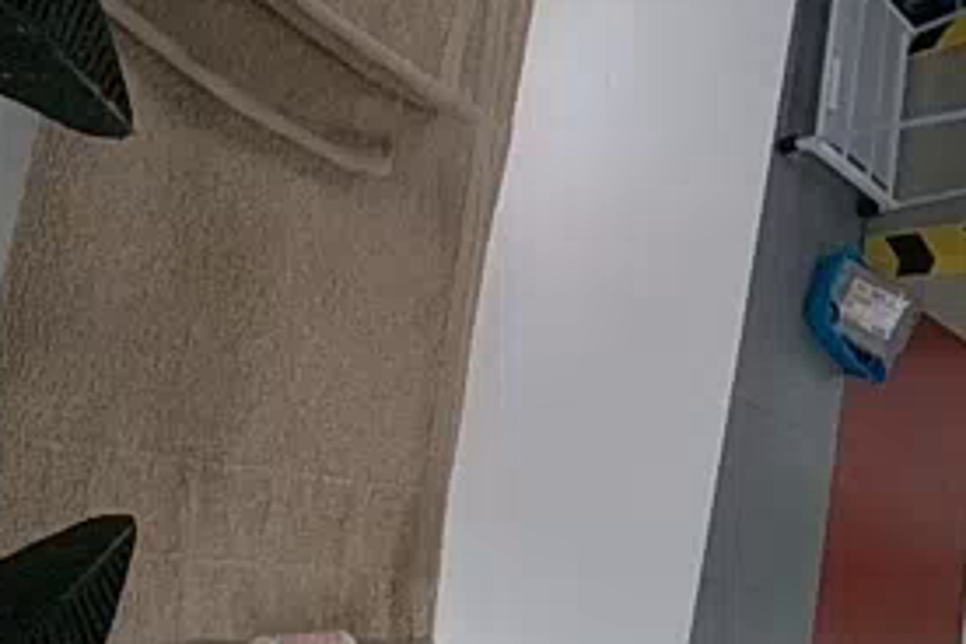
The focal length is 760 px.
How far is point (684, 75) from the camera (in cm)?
40.3
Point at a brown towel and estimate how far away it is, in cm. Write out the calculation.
Position in the image: (225, 379)
Edges: (12, 260), (466, 327)
Size in the image = sqrt((466 - 12)^2 + (327 - 260)^2) = 459 px
Actual size ≈ 16.1 cm
Depth = focal length * actual size / size in the image = 760 * 16.1 / 459 = 26.7 cm
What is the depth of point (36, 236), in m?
0.214
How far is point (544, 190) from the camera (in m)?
0.346
